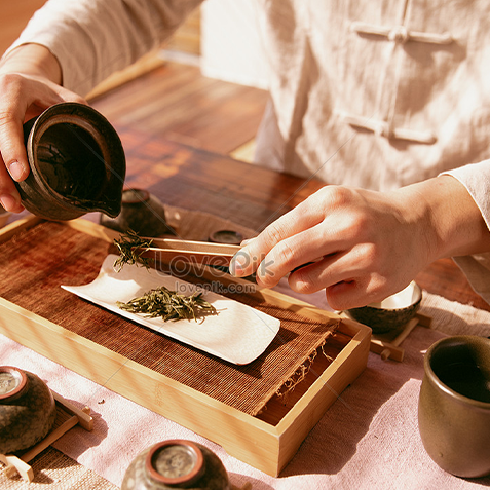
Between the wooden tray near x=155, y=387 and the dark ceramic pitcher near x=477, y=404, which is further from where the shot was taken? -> the wooden tray
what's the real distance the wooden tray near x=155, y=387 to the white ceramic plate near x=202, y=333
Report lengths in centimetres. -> 7.0 centimetres
